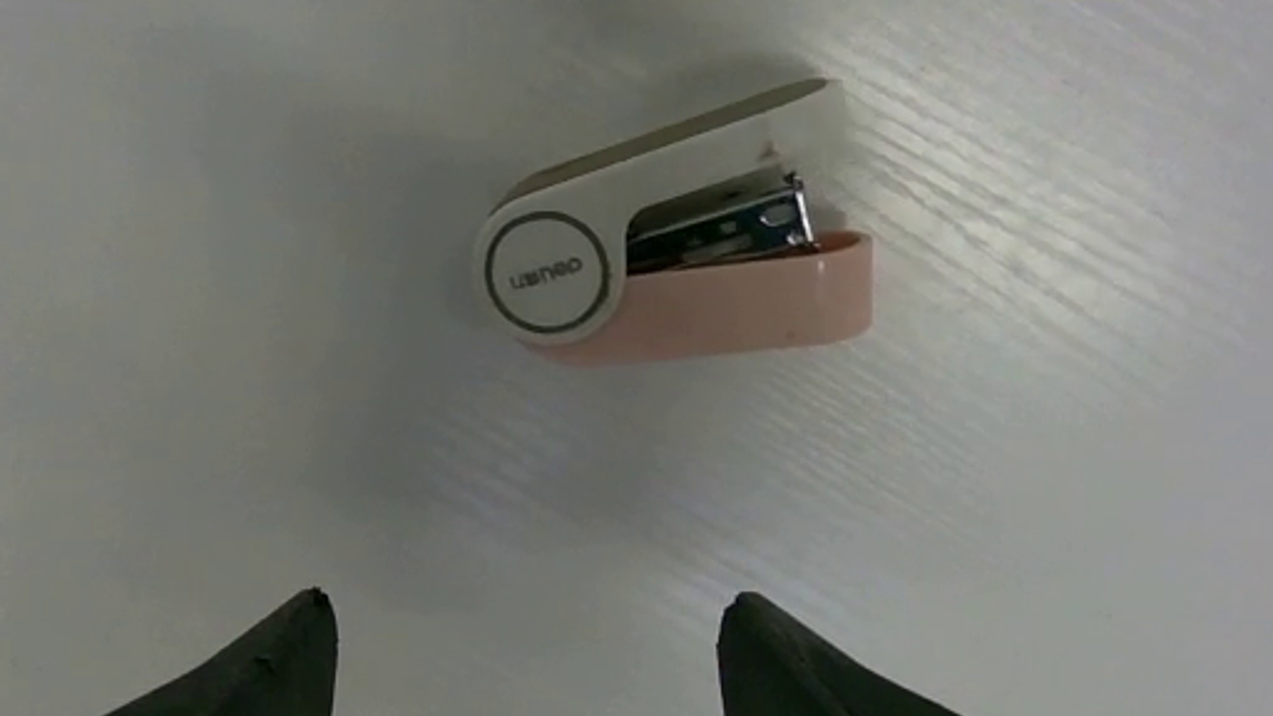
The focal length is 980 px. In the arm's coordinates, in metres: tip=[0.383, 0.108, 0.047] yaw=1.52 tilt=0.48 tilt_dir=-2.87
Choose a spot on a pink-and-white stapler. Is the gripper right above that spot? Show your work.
Pink-and-white stapler: pixel (677, 257)
Where the gripper would land: (576, 460)
Gap right in the image ~ 0.019 m
Gap up in the image ~ 0.047 m
Image right, in the arm's axes = (cos(yaw), sin(yaw)) = (cos(1.52), sin(1.52)) = (0.051, 0.999)
Image up, in the arm's axes = (-sin(yaw), cos(yaw)) = (-0.999, 0.051)
Move = gap right * image right + gap up * image up = 0.019 * (0.051, 0.999) + 0.047 * (-0.999, 0.051) = (-0.046, 0.021) m
Goal = tip + move = (0.383, 0.108) + (-0.046, 0.021) = (0.337, 0.129) m
Distance to move = sqrt((-0.046)**2 + 0.021**2) = 0.051 m
Lined up (within 0.02 m)? 0.051 >= 0.02, so no
